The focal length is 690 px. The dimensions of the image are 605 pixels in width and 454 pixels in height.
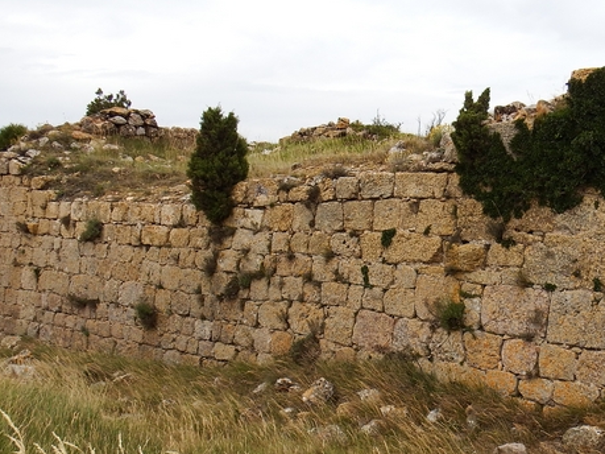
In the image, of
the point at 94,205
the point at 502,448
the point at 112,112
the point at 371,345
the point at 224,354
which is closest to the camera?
the point at 502,448

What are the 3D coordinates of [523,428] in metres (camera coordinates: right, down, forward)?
(2.04, 1.86, 6.06)

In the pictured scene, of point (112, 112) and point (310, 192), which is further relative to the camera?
point (112, 112)

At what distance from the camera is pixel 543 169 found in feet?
22.1

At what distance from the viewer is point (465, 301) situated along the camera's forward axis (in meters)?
7.17

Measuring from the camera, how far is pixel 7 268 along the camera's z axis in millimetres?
13264

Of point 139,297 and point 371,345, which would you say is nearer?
point 371,345

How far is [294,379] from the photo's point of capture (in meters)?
8.24

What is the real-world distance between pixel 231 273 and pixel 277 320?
1.09 m

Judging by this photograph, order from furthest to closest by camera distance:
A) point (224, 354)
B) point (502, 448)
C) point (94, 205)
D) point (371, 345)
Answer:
point (94, 205) → point (224, 354) → point (371, 345) → point (502, 448)

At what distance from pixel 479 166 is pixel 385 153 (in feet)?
8.11

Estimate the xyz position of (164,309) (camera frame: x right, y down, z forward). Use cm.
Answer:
(-205, 125, 1063)

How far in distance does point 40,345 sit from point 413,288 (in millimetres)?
7315

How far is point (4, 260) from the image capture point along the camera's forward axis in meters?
13.4

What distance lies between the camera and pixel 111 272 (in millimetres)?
11490

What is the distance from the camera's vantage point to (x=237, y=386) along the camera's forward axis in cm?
870

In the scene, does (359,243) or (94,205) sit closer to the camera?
(359,243)

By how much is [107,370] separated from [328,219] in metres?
4.08

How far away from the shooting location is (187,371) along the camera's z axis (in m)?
9.71

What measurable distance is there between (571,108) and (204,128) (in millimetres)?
5455

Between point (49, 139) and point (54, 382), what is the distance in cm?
700

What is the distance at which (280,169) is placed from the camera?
34.0 ft

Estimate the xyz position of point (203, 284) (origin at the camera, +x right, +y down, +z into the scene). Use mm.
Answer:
(-1404, 839, 10151)
